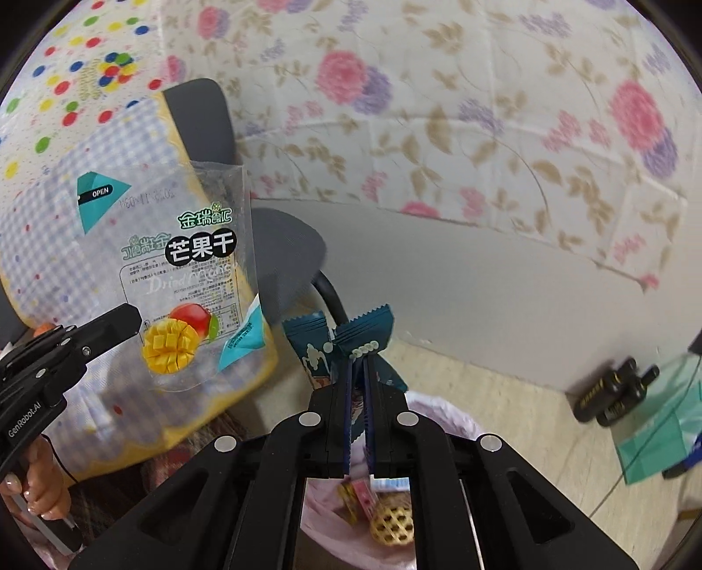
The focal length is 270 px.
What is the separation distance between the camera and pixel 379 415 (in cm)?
8.3

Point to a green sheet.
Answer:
(657, 421)

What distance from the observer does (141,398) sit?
22.0 centimetres

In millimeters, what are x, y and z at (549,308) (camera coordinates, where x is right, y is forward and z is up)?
(396, 443, -20)

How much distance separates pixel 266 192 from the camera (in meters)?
0.660

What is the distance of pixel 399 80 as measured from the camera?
1.057 ft

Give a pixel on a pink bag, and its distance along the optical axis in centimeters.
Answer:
(443, 416), 34.8 centimeters

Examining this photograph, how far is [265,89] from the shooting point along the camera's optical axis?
43.6cm

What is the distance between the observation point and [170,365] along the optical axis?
0.436ft

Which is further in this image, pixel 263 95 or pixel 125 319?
pixel 263 95

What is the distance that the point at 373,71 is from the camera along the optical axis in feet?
1.078

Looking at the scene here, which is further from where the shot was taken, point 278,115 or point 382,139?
point 278,115

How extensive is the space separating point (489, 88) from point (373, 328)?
0.393 m

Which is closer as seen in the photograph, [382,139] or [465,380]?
[382,139]

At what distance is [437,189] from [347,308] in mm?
469

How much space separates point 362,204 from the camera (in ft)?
1.763

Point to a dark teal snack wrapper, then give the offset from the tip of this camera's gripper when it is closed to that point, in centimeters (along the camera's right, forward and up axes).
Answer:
(351,346), offset (-0.2, -0.1, 1.4)

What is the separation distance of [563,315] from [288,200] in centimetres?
69.2

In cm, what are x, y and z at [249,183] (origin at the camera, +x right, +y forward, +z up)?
(-29.2, 66.6, 32.3)
